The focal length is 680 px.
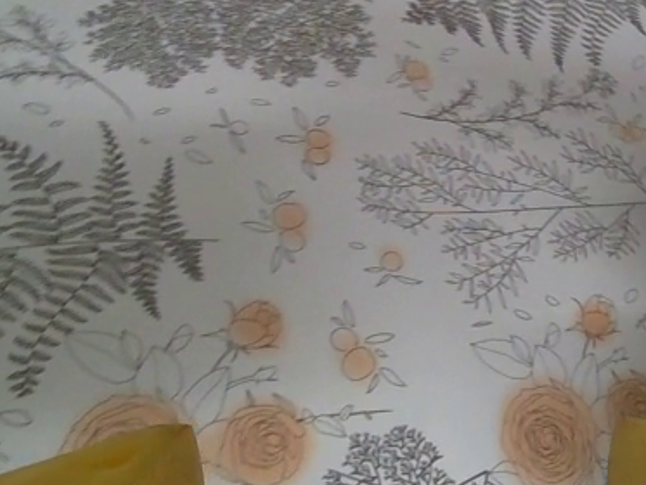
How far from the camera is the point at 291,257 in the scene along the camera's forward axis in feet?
0.838

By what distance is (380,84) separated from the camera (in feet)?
0.964

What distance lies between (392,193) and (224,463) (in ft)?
0.393

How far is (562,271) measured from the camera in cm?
27.8

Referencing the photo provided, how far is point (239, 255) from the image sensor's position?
252 millimetres

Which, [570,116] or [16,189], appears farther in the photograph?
[570,116]

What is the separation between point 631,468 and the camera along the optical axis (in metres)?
0.084

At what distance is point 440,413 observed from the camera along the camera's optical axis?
245mm

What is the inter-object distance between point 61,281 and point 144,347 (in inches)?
1.40

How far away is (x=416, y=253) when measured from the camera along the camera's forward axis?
26.7 centimetres

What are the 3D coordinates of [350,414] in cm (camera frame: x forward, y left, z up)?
(23.8, -1.0, -6.0)

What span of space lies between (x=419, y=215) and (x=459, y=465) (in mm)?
96

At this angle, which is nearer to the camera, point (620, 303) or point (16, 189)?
point (16, 189)

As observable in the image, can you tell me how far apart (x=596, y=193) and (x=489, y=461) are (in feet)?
0.435

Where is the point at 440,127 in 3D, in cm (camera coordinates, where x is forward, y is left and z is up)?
(29.2, -5.2, 5.1)

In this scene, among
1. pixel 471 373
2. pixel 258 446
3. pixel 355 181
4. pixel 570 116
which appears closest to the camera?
pixel 258 446

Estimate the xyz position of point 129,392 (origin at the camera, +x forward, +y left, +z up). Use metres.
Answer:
(0.227, 0.062, -0.048)

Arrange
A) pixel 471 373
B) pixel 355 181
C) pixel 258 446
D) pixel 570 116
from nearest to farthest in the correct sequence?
pixel 258 446 → pixel 471 373 → pixel 355 181 → pixel 570 116

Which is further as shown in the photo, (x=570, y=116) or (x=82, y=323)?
(x=570, y=116)

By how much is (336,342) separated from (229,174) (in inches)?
2.99

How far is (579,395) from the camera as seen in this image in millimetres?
258

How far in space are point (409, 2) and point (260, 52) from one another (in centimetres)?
8.1

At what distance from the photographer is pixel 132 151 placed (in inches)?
10.16
